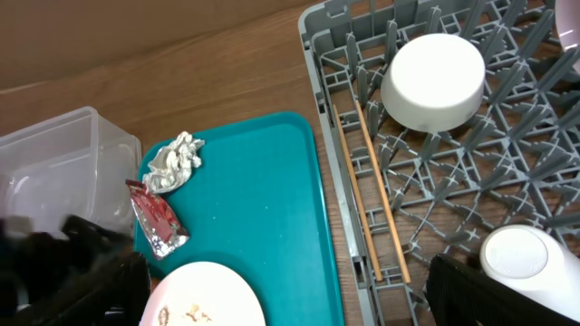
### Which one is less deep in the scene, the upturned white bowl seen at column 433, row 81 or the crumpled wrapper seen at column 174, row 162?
Looks like the upturned white bowl.

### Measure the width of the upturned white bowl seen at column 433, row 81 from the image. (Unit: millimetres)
roughly 105 mm

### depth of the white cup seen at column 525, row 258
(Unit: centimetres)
The white cup seen at column 525, row 258 sits about 23.4 cm away.

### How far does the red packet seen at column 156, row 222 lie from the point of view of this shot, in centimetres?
About 43.7 cm.

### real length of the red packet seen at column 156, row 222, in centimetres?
Maybe 11.4 cm.

